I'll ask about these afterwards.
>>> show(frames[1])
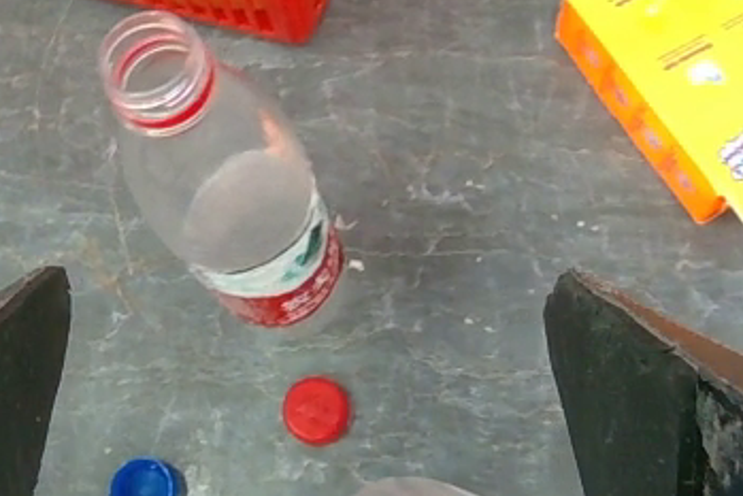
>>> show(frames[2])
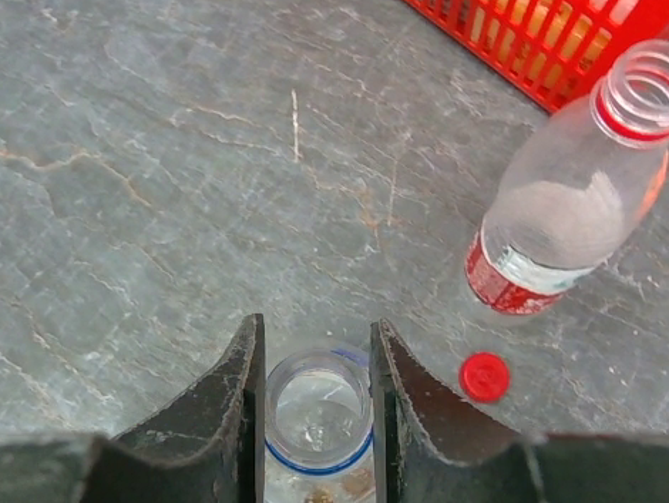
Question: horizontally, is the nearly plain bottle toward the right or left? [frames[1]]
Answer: Left

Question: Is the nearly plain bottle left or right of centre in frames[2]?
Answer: Right

